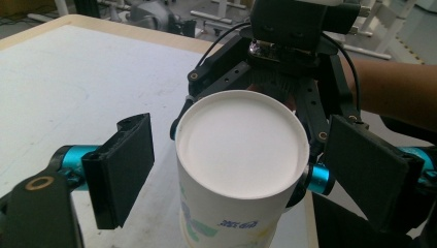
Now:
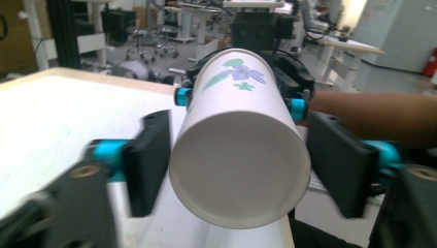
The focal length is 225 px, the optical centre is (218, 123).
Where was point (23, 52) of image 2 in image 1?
out of view
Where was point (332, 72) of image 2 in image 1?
[374, 20]
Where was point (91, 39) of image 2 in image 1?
out of view
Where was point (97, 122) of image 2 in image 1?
[115, 84]
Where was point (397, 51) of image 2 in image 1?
out of view
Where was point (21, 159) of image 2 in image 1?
[42, 126]
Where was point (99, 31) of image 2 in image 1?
out of view
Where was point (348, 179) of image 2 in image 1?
on the gripper
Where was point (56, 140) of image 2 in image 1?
[75, 104]
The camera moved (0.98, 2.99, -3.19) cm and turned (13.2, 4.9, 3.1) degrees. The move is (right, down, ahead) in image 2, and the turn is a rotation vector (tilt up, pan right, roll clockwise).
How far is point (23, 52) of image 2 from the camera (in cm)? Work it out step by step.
Match in image 1: out of view, so can't triangulate
Depth by eye: about 207.6 cm
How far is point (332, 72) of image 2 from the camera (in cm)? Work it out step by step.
Match in image 1: (374, 20)
Lens distortion: small
Corrected for the turn = (374, 20) rotated by (-13.2, -4.9, -3.1) degrees = (333, 74)
Shift in y = 74 - 72 = 2 px, too small to triangulate
Depth by eye: about 341.6 cm
